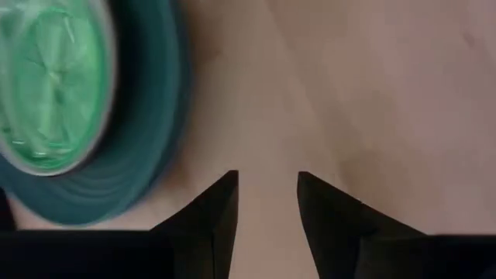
Query: How close are the fingertips to the teal plate at x=83, y=197, distance-wise? Tell me briefly.
Result: The gap between the jaw tips and the teal plate at x=83, y=197 is about 0.181m.
Query: How close are the fingertips to the lime plate at x=57, y=46, distance-wise? Tell me briefly.
Result: The gap between the jaw tips and the lime plate at x=57, y=46 is about 0.214m.
